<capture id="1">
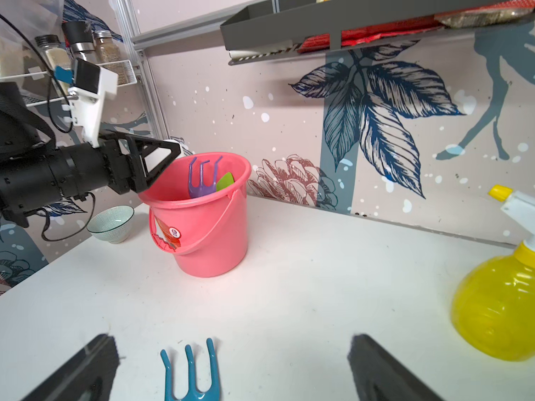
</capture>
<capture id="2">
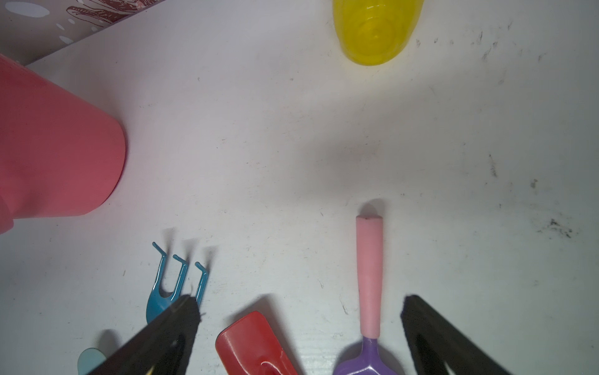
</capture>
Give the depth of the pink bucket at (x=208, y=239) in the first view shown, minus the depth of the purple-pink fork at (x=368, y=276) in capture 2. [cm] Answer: 19.9 cm
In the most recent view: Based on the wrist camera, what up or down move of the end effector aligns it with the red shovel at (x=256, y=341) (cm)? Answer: 14.3 cm down
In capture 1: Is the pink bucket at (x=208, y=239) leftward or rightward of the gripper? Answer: Left
